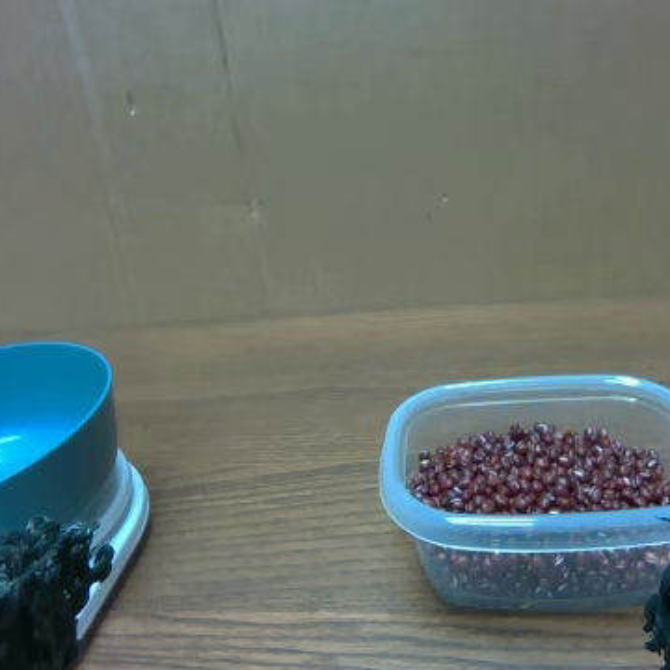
distance gripper fingertips→the white scale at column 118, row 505?
(a) 11.6 in
(b) 6.3 in
(c) 21.2 in
Answer:
a
